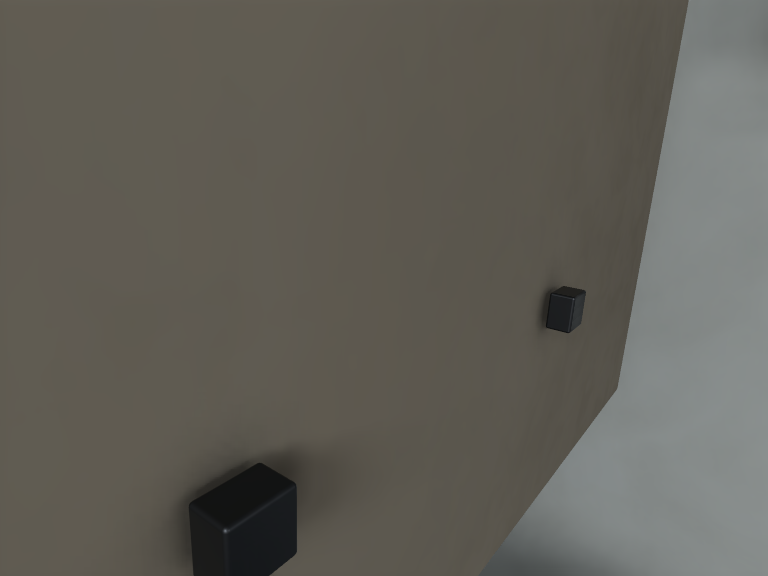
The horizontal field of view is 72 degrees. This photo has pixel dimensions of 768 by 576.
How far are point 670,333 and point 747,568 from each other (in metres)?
0.552

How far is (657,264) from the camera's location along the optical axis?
3.811 feet

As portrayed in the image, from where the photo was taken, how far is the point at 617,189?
0.537 m

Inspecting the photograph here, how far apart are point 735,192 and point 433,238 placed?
1.050 meters

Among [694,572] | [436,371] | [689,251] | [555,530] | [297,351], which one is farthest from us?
[555,530]

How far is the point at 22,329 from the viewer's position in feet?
0.404

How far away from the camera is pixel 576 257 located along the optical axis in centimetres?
47.0

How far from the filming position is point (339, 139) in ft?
0.641

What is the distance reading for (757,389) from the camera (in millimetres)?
1095

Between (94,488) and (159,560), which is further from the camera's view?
(159,560)

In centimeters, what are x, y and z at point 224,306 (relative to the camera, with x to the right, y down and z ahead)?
(-5.1, 0.6, 16.9)

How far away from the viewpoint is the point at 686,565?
1.254 metres

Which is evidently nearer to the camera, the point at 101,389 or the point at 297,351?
the point at 101,389

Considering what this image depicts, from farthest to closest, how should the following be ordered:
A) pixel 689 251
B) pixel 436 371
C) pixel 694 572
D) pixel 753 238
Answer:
1. pixel 694 572
2. pixel 689 251
3. pixel 753 238
4. pixel 436 371

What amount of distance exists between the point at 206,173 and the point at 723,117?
118.0 cm

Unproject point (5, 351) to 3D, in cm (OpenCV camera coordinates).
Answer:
(-8.7, 1.5, 12.1)

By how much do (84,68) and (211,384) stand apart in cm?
9.6

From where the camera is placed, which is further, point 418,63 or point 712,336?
point 712,336

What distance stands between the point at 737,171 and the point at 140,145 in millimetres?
1199

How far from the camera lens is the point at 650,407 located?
1231 mm

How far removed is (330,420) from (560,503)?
1.400 meters

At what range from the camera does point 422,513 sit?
1.048 ft

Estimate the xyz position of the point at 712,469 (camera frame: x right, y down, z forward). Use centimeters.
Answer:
(73.5, 40.6, 117.7)
